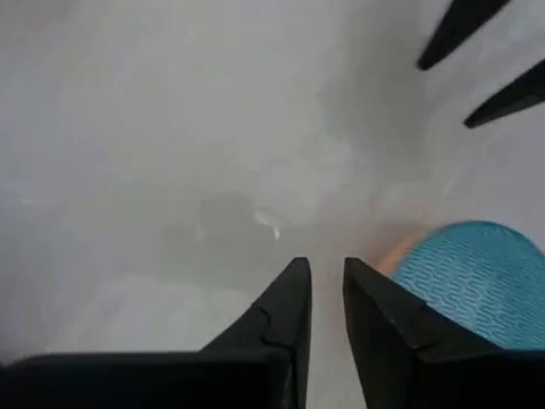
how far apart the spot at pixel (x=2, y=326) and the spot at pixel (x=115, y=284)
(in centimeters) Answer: around 6.6 cm
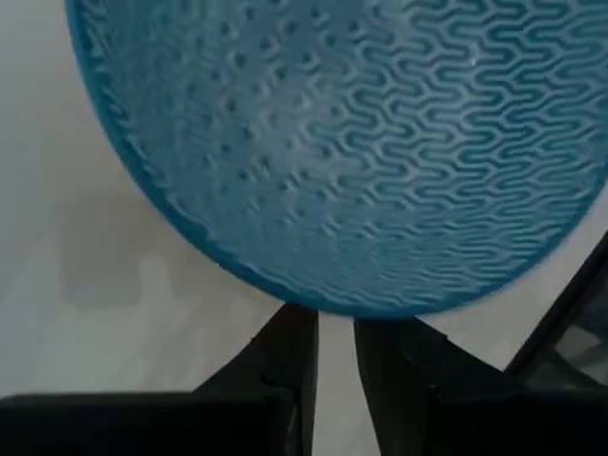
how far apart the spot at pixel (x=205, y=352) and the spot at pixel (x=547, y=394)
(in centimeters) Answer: around 13.2 cm
